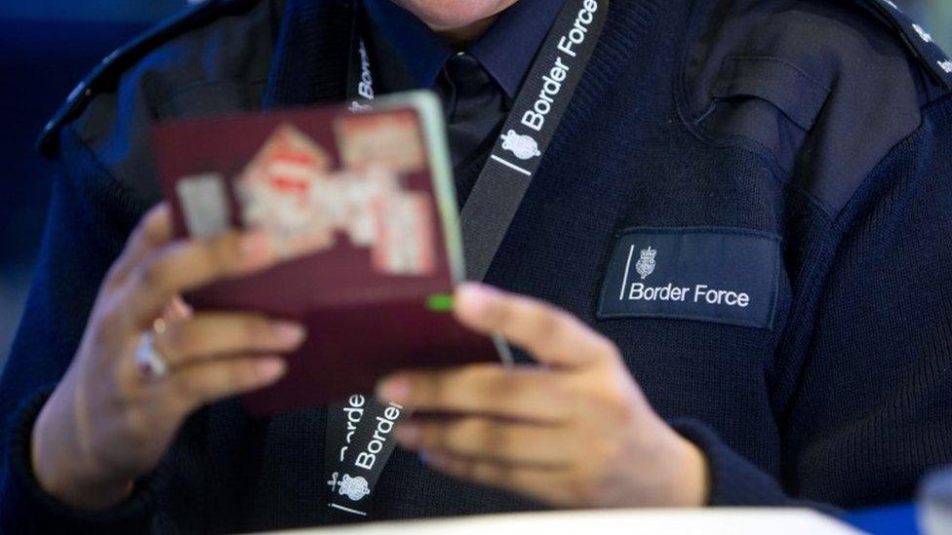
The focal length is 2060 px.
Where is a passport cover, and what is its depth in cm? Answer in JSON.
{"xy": [332, 235], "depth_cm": 67.4}
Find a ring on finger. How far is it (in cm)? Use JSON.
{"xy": [151, 354], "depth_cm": 72.6}
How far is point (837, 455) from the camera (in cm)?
85.5
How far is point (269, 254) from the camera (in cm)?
67.3
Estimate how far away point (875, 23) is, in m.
0.938
